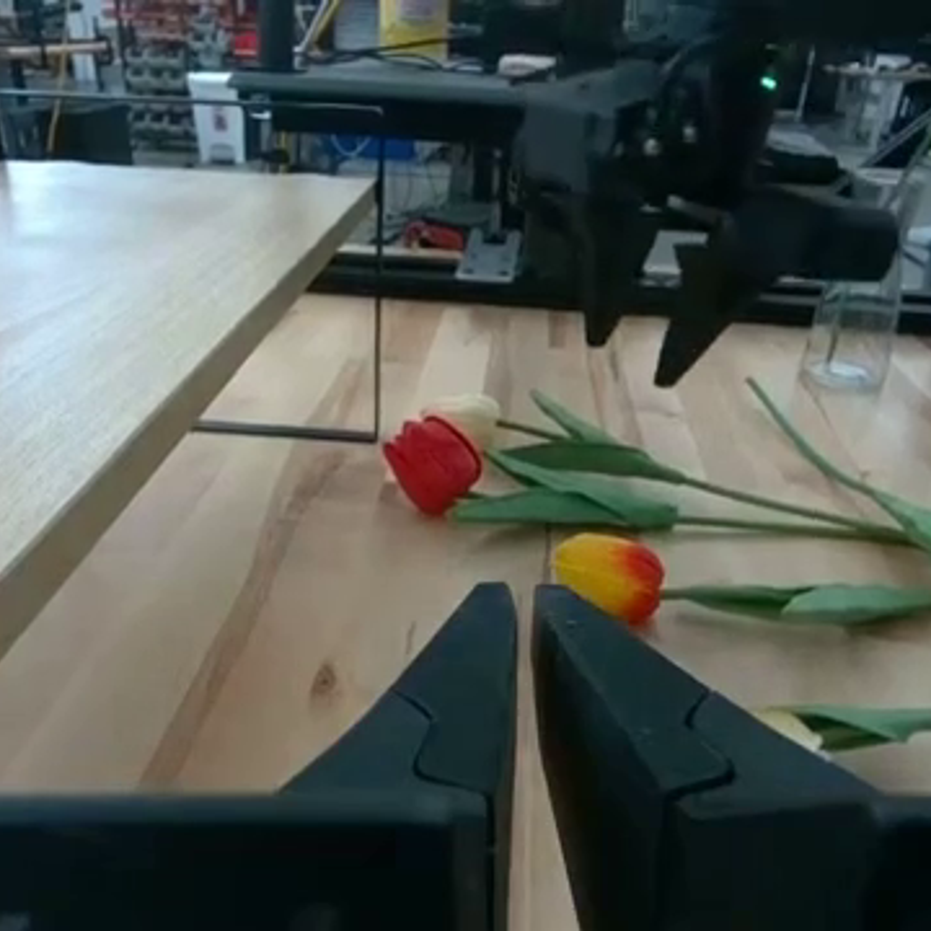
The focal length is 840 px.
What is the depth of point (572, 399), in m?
0.542
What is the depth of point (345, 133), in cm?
94.8
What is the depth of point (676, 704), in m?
0.071
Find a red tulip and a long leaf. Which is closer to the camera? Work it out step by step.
Red tulip: at (433, 456), depth ≈ 40.7 cm
Long leaf: at (565, 417), depth ≈ 49.2 cm
Depths: 40.7 < 49.2
Closer to the camera: red tulip
